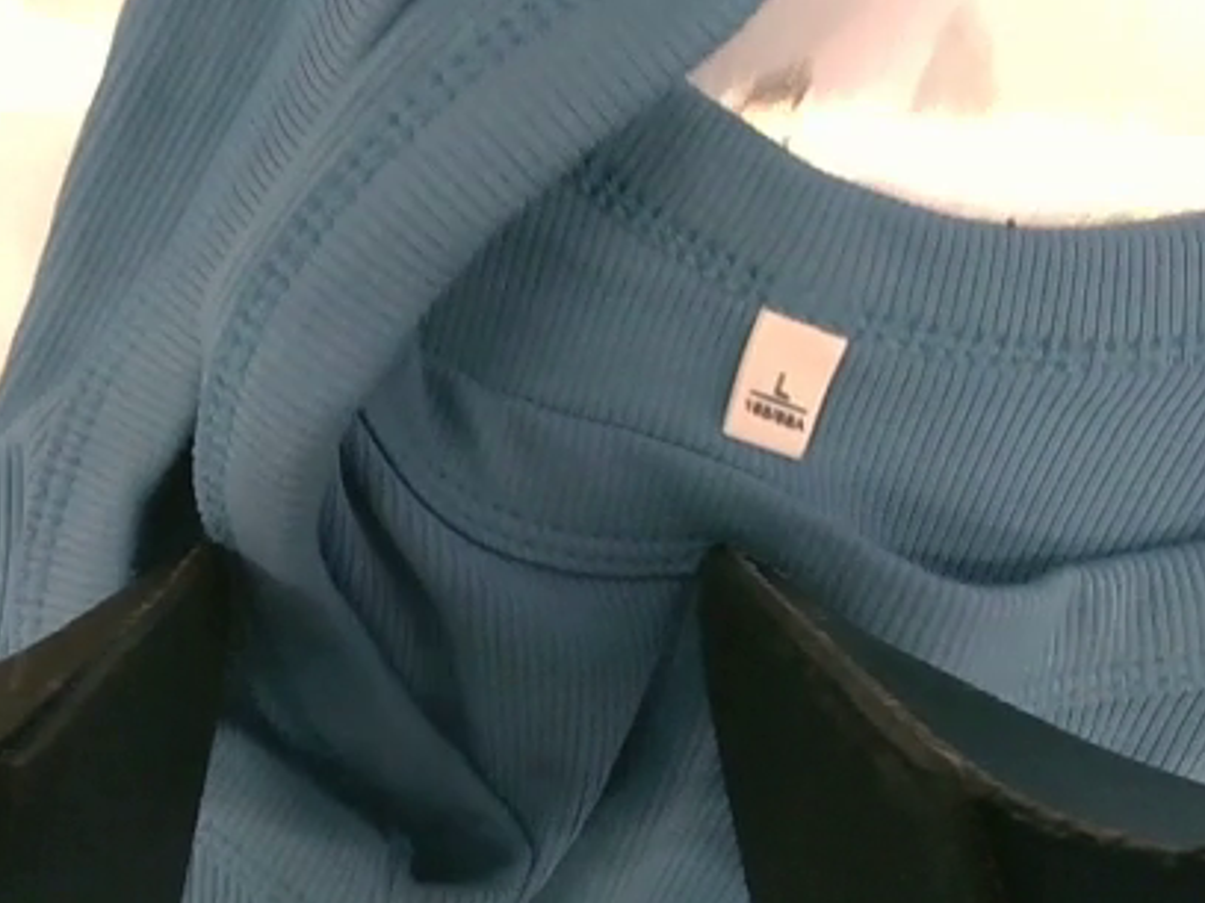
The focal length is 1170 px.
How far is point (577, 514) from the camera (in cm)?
15.0
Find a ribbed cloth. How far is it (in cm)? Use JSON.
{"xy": [412, 243], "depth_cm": 12.6}
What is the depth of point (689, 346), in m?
0.144
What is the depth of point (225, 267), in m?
0.134
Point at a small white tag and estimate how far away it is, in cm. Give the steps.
Pixel: (787, 367)
Edges: (759, 448), (803, 326)
Span in the image = √((803 - 759)² + (448 - 326)²) = 130 px
Actual span ≈ 1.6 cm
Distance from the camera = focal length × actual span / span in the image = 1170 × 1.6 / 130 = 14.4 cm
